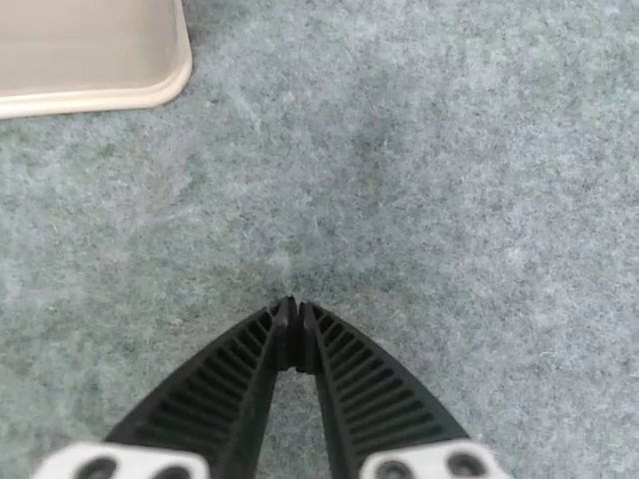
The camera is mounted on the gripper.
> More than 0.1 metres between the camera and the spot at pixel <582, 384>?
yes
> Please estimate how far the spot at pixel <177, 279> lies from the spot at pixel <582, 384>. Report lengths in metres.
0.144 metres
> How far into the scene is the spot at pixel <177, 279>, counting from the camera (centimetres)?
14.1 centimetres
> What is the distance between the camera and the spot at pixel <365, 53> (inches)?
6.8 inches
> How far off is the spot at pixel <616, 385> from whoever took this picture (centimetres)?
16.2 centimetres
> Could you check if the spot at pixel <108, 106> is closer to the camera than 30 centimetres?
yes
